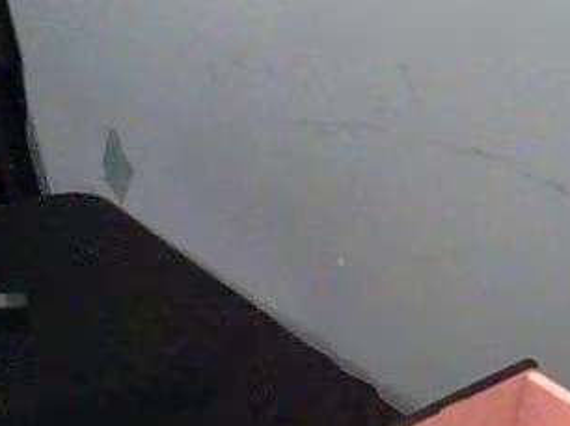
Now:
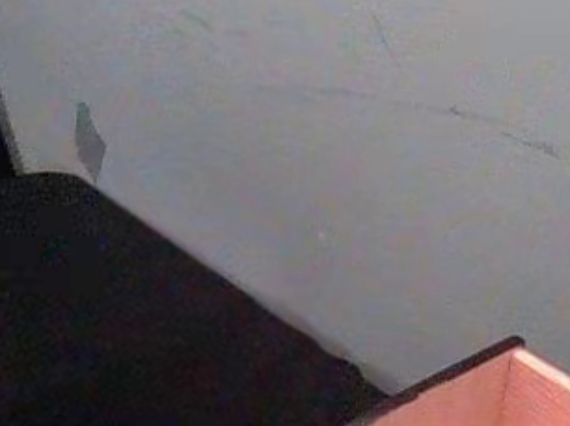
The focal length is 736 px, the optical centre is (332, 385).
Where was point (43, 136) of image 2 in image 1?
[72, 159]
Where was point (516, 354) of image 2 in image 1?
[530, 375]
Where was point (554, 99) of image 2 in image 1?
[567, 143]
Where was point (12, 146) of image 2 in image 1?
[40, 167]
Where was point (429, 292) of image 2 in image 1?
[445, 317]
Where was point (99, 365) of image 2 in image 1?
[127, 379]
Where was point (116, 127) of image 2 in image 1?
[145, 153]
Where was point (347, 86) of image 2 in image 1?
[373, 124]
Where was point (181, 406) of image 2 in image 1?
[205, 419]
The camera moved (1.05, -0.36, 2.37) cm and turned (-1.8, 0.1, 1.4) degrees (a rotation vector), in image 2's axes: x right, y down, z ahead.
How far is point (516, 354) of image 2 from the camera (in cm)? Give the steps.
Match in image 1: (530, 375)
Lens distortion: small
Corrected for the turn = (530, 375) rotated by (1.8, -0.1, -1.4) degrees = (528, 347)
Parallax in x = 528 - 516 = 12 px
Pixels from centre = 528 - 332 = 196 px
Depth = (focal length * move right - pixels from centre * move ahead) / parallax = (736 * 1.05 - 196 * 2.37) / 12 = (772.8 - 464.52) / 12 = 308.28 / 12 = 25.7 cm
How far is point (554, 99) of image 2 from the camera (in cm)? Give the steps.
Match in image 1: (567, 143)
Lens distortion: small
Corrected for the turn = (567, 143) rotated by (1.8, -0.1, -1.4) degrees = (562, 112)
Parallax in y = 112 - 99 = 13 px
Pixels from centre = 112 - 385 = -273 px
Depth = (focal length * move down - pixels from centre * move ahead) / parallax = (736 * (-0.36) - (-273) * 2.37) / 13 = (-264.96 - (-647.01)) / 13 = 382.05 / 13 = 29.4 cm
